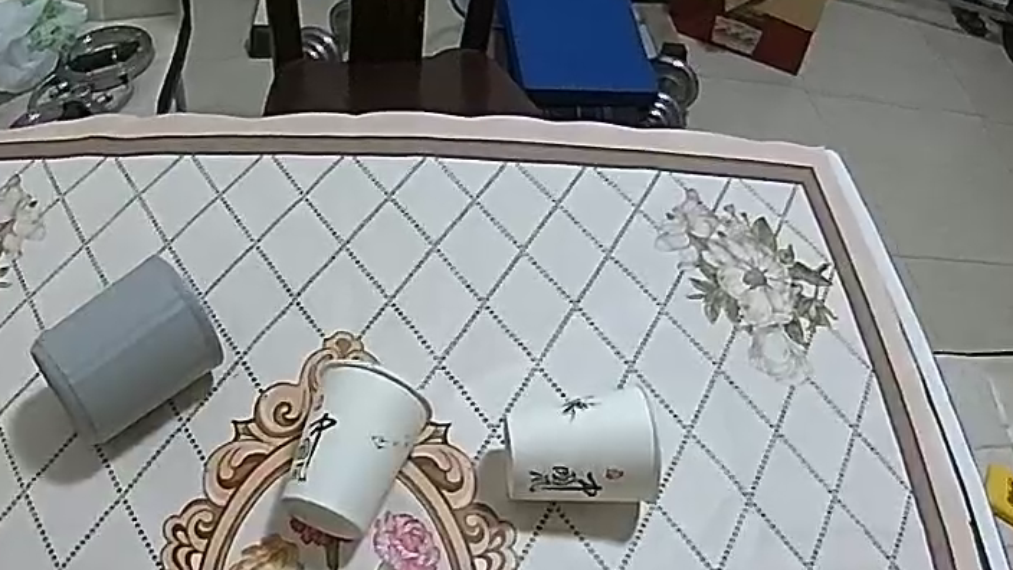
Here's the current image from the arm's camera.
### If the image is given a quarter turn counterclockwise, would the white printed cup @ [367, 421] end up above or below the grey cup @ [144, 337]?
above

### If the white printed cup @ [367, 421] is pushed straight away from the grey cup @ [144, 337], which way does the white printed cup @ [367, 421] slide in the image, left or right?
right

